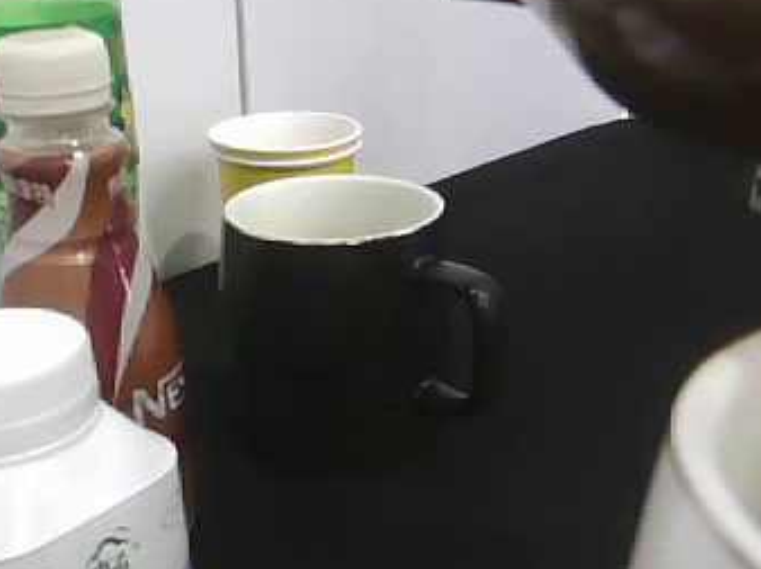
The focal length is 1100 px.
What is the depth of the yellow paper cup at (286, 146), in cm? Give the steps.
Real span: about 7.0 cm
Edge pixels: (217, 162), (360, 130)
Span in pixels = sqrt((360 - 217)^2 + (162 - 130)^2) = 147 px
Distance = focal length * real span / span in pixels = 1100 * 7.0 / 147 = 52.4 cm
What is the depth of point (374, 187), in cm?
42.5
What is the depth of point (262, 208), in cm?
41.9
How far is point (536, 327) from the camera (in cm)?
49.0
